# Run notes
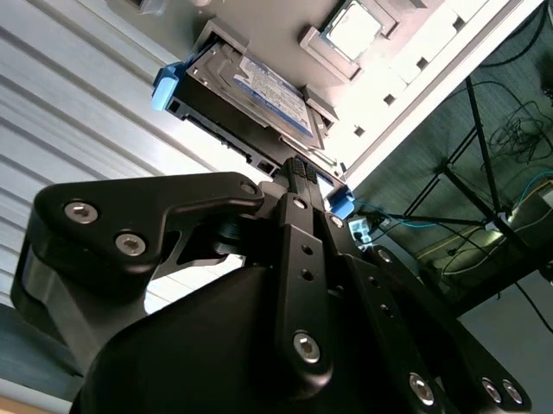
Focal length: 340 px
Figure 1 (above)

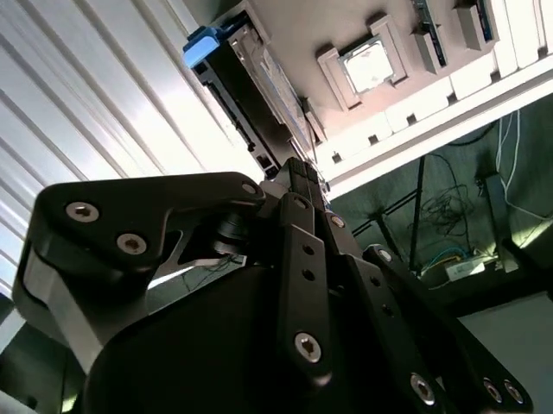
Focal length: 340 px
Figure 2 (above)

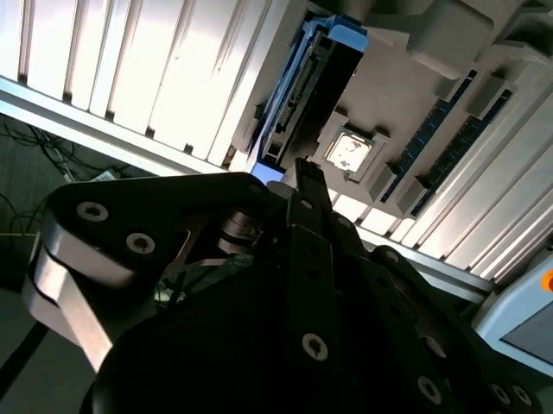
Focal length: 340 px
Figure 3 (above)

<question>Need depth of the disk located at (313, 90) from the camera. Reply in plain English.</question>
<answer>The photo places the disk located at (313, 90) at a depth of 0.162 meters.</answer>
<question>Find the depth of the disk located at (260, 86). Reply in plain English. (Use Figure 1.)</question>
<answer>The estimated depth of the disk located at (260, 86) from the camera is 0.218 meters.</answer>
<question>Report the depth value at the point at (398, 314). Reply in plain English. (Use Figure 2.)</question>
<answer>From the lens, the point at (398, 314) is about 0.086 meters away.</answer>
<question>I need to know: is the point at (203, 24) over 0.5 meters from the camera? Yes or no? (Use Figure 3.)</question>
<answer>No.</answer>
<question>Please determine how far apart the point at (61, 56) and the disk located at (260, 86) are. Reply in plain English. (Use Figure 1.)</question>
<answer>The point at (61, 56) and the disk located at (260, 86) are 0.200 meters apart.</answer>
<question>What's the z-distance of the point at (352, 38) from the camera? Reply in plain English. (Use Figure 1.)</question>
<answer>In camera coordinates, the point at (352, 38) has a depth of 0.273 meters.</answer>
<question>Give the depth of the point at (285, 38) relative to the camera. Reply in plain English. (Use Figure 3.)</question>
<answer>Relative to the camera, the point at (285, 38) sits at a depth of 0.287 meters.</answer>
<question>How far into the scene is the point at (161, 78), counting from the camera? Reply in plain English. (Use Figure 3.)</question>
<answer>From the lens, the point at (161, 78) is about 0.308 meters away.</answer>
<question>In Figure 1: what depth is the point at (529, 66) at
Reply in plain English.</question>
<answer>The point at (529, 66) is at a depth of 1.098 meters.</answer>
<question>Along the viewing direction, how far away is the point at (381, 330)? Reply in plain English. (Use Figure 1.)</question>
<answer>The depth of the point at (381, 330) is 0.076 meters.</answer>
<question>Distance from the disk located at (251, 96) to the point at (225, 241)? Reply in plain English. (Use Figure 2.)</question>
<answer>The segment joining the point at (225, 241) and the disk located at (251, 96) has a length of 0.084 meters.</answer>
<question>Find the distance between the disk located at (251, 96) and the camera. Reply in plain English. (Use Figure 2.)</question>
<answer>From the lens, the disk located at (251, 96) is about 0.163 meters away.</answer>
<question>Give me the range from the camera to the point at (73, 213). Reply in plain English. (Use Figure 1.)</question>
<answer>The distance between the camera and the point at (73, 213) comes out to 0.071 meters.</answer>
